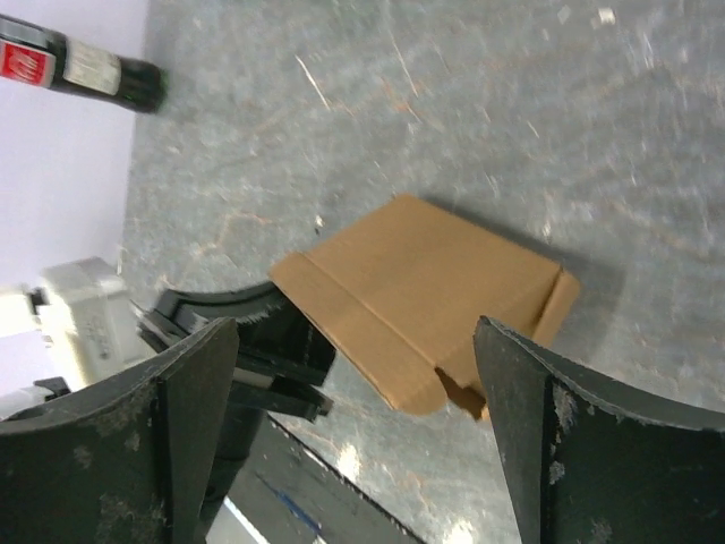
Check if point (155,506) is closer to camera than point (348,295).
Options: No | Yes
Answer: Yes
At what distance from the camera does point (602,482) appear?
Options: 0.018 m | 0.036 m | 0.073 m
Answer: 0.073 m
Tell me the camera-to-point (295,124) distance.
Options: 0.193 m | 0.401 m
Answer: 0.401 m
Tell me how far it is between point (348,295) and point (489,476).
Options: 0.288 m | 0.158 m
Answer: 0.158 m
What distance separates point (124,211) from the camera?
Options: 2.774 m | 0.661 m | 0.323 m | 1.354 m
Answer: 0.661 m
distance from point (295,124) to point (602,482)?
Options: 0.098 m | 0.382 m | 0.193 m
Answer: 0.382 m
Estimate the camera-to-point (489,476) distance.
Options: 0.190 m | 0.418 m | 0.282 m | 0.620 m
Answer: 0.282 m
